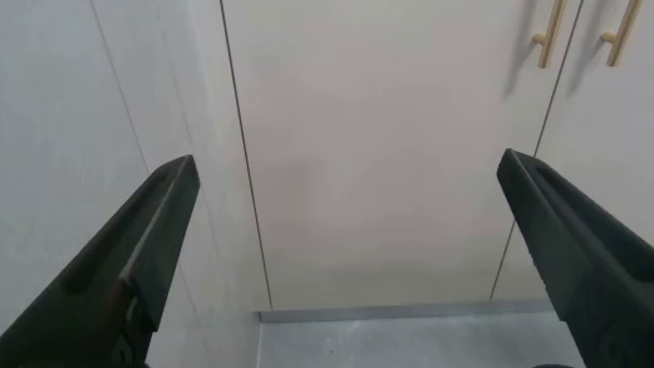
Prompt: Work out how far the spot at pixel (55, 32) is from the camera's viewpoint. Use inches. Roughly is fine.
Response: Maybe 8 inches.

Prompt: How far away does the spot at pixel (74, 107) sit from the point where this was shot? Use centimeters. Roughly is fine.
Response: Looks like 22 centimeters.

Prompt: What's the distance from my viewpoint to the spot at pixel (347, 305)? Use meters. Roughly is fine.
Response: The spot at pixel (347, 305) sits about 0.73 meters away.

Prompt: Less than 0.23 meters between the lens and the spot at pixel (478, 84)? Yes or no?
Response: no

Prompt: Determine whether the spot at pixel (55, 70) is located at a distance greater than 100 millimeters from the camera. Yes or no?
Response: yes

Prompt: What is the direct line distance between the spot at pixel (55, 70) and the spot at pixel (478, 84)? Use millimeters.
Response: That's roughly 418 millimeters.

